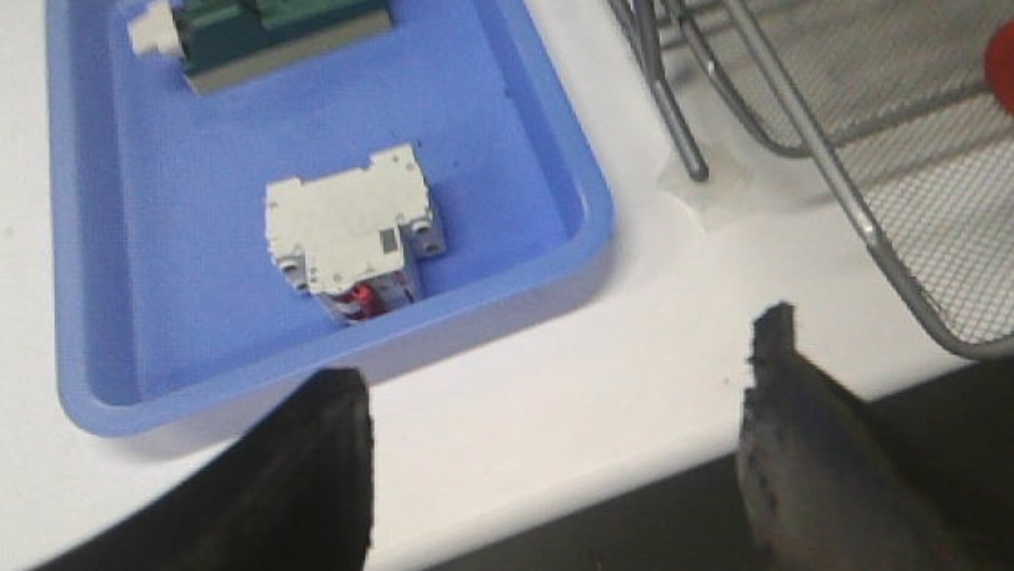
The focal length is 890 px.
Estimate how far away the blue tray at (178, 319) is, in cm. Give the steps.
Actual span ≈ 25.9 cm
Edge pixels: (54, 222), (548, 59)
Apparent span = √((548 - 54)² + (222 - 59)²) = 520 px
Distance from the camera = focal length × actual span / apparent span = 890 × 25.9 / 520 = 44.3 cm
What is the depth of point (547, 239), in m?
0.44
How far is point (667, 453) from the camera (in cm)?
38.1
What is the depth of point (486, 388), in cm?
40.5
